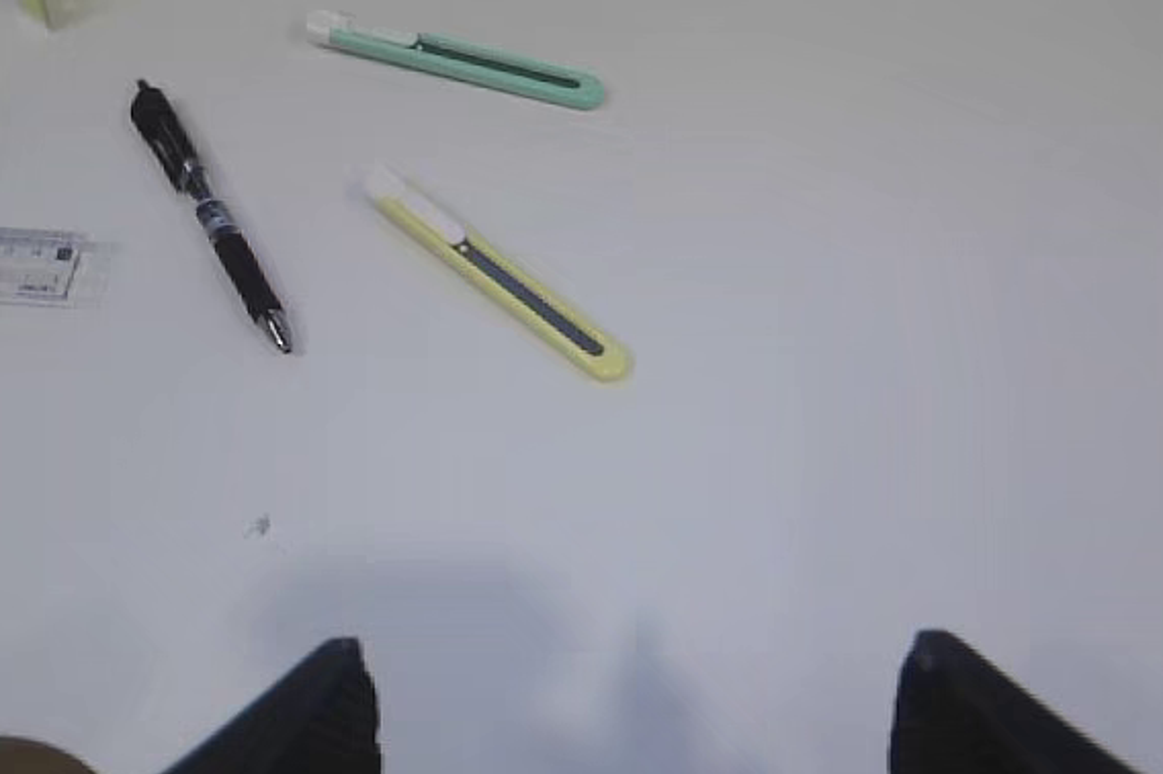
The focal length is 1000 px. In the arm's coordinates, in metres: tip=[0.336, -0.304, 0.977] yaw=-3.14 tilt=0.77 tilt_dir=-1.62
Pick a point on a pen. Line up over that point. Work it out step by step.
Pen: at (156, 121)
Spot straight below the gripper: (587, 752)
Error right in the picture ~ -0.172 m
Error up in the picture ~ 0.241 m
Picture right, in the arm's axes = (cos(yaw), sin(yaw)) = (cos(-3.14), sin(-3.14)) = (-1.000, -0.002)
Picture up, in the arm's axes = (-sin(yaw), cos(yaw)) = (0.002, -1.000)
Move = error right * picture right + error up * picture up = -0.172 * (-1.000, -0.002) + 0.241 * (0.002, -1.000) = (0.172, -0.241) m
Goal = tip + move = (0.336, -0.304) + (0.172, -0.241) = (0.508, -0.545) m
Distance to move = sqrt(0.172**2 + (-0.241)**2) = 0.296 m
Lined up before moving (within 0.02 m)? 0.296 >= 0.02, so no
